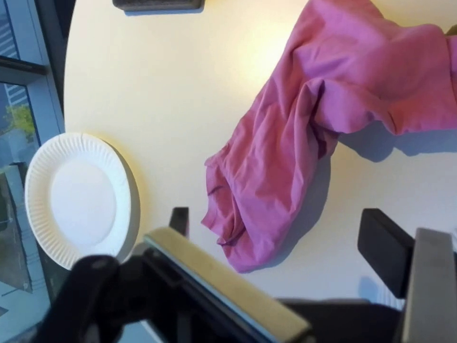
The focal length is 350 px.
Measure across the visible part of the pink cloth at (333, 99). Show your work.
Real size ≈ 29.1 cm
Edges: (207, 188), (437, 27)
Apparent size = √((437 - 207)² + (188 - 27)²) = 281 px
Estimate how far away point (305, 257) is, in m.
0.439
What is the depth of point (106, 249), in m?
0.546
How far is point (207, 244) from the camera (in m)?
0.492
